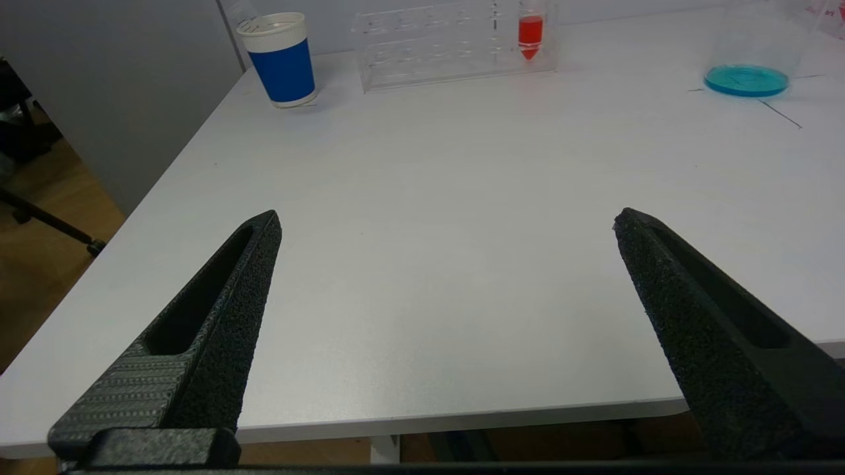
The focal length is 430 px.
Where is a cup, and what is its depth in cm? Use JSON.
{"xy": [274, 33], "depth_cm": 47.5}
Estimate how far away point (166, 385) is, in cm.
6.8
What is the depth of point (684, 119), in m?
0.399
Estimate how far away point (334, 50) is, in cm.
69.0
